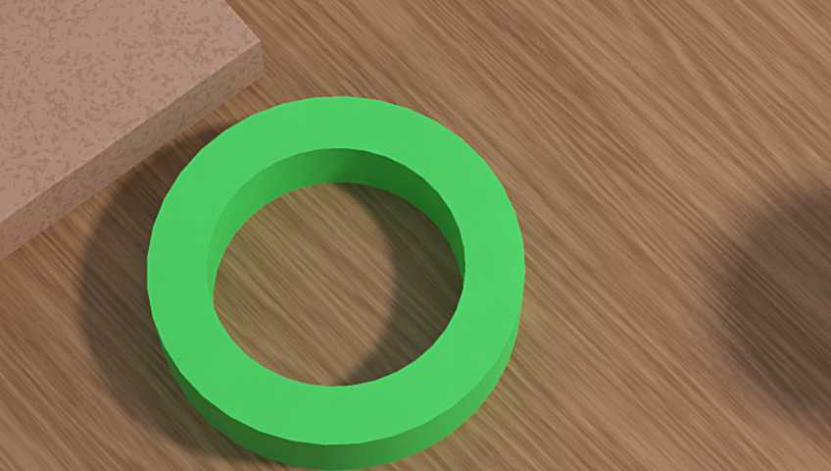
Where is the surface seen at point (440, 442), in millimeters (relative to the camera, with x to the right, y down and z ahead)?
(7, 61, 633)

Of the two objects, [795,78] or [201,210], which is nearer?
[201,210]

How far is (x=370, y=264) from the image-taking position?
656mm

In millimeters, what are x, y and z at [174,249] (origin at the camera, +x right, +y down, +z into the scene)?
(-71, 4, 632)

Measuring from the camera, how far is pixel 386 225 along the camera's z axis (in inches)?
26.05

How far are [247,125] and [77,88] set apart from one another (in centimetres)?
5.3

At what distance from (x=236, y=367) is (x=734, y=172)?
0.170 m

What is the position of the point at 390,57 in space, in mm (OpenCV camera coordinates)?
(-8, -57, 685)

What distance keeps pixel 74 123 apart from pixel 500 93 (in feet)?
0.439

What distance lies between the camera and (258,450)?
0.628m

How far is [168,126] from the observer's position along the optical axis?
0.663 metres

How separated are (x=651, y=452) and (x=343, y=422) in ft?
0.305

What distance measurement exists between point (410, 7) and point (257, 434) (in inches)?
6.24

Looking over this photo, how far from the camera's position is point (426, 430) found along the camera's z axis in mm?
617

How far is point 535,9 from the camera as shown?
69.3 centimetres

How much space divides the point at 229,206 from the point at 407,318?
0.207ft

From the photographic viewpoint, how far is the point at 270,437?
611mm

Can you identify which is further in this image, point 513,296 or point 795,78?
point 795,78

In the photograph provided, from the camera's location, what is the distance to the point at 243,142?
64.6 centimetres

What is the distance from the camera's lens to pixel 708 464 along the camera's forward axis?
63.1cm
